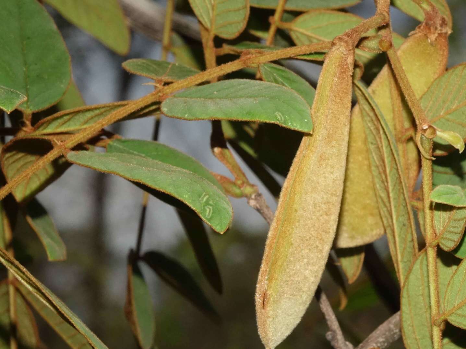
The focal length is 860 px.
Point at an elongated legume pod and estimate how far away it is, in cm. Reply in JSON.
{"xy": [306, 207], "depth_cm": 22.5}
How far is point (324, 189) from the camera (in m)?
0.227
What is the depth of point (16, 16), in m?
0.265
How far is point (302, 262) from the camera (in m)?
0.224
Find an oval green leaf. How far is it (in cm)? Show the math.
Position in the image: (164, 176)
Endpoints: (70, 152), (232, 208)
Span in pixels = √((232 − 70)² + (208 − 152)²) = 171 px
Real span ≈ 4.6 cm
Depth = focal length × real span ÷ span in pixels = 860 × 4.6 ÷ 171 = 23.1 cm
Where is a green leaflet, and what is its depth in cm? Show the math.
Position in the image: (389, 184)
Endpoints: (361, 84), (403, 281)
Span in pixels = √((403 − 361)² + (281 − 84)²) = 201 px
Real span ≈ 5.8 cm
Depth = focal length × real span ÷ span in pixels = 860 × 5.8 ÷ 201 = 24.8 cm
